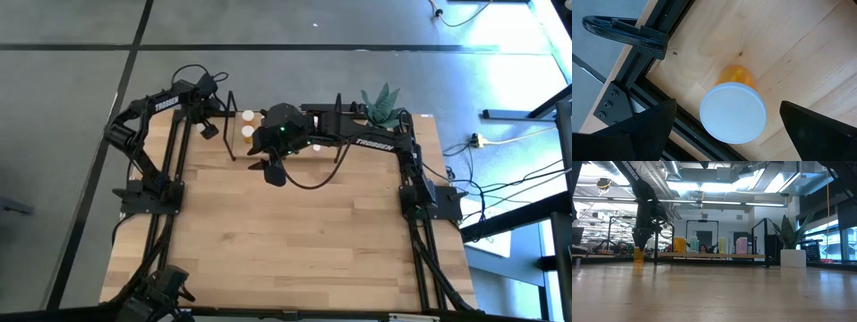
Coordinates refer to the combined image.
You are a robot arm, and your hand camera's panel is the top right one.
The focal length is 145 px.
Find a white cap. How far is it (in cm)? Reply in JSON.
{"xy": [733, 120], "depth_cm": 9.6}
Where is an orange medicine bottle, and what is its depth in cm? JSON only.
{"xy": [737, 77], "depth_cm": 13.8}
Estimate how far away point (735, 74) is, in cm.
14.3
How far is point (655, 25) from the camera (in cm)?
13.3
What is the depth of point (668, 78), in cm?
17.0
